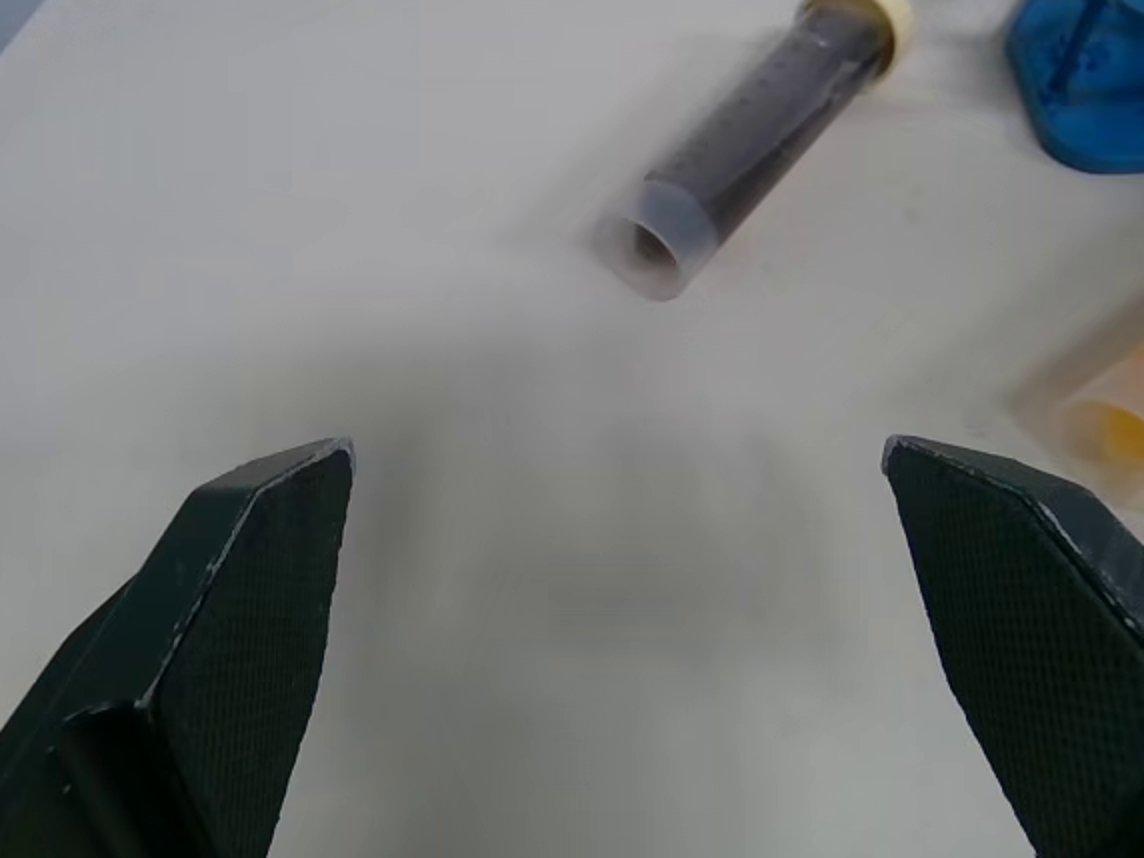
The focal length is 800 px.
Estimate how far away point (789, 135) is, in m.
0.196
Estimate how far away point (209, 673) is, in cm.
6.3
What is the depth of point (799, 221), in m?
0.207
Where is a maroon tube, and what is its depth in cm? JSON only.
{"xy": [761, 137], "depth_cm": 19.3}
